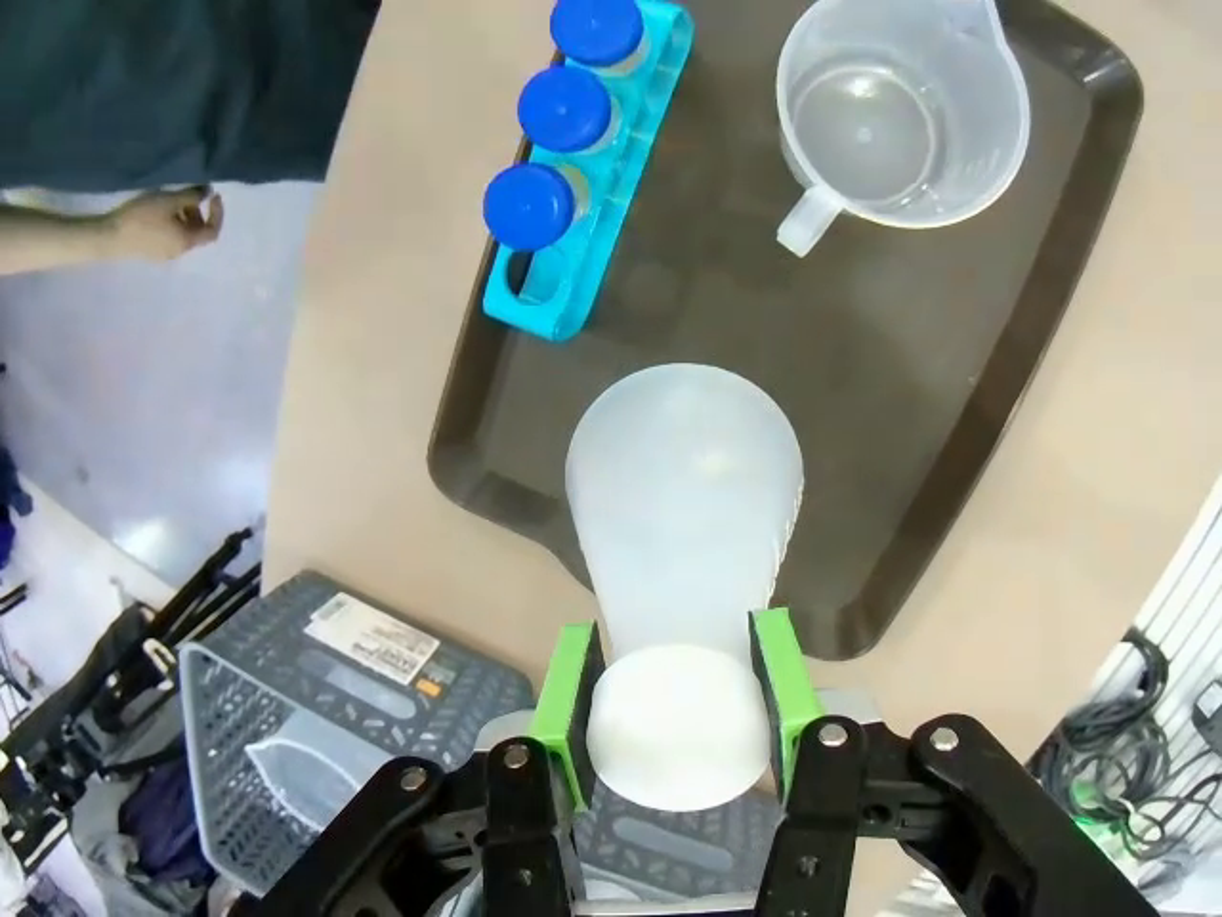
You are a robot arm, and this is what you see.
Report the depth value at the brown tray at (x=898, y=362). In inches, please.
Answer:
The camera is 13.7 inches from the brown tray at (x=898, y=362).
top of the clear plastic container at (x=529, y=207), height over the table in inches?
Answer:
It reaches 4.7 inches.
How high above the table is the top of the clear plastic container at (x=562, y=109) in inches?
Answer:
Its top is 4.7 inches up.
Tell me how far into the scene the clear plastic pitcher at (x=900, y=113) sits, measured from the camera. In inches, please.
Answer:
Depth: 11.8 inches.
